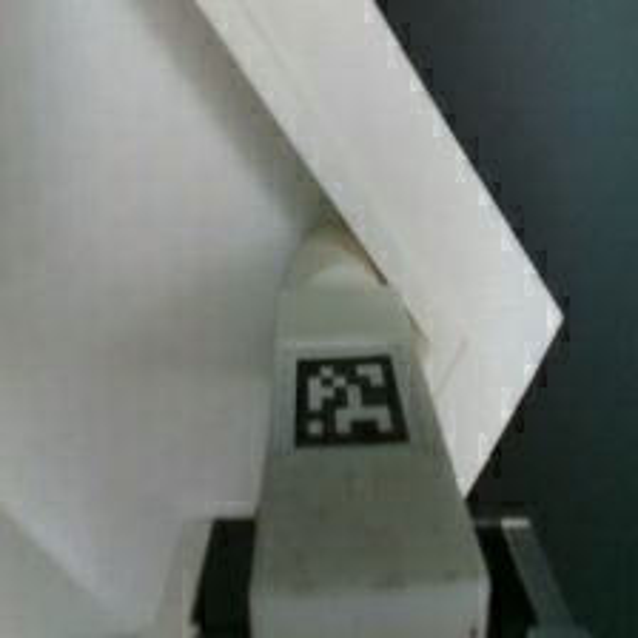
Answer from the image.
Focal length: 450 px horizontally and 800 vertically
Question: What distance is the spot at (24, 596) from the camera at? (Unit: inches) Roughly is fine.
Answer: 7 in.

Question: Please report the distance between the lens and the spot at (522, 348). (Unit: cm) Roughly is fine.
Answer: 13 cm.

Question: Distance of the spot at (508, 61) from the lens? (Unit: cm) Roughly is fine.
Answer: 14 cm.

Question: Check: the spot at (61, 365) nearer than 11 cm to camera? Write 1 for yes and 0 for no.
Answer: 0

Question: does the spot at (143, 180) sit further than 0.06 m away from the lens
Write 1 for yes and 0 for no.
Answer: 1

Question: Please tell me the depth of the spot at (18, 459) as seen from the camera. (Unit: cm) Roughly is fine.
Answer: 16 cm.

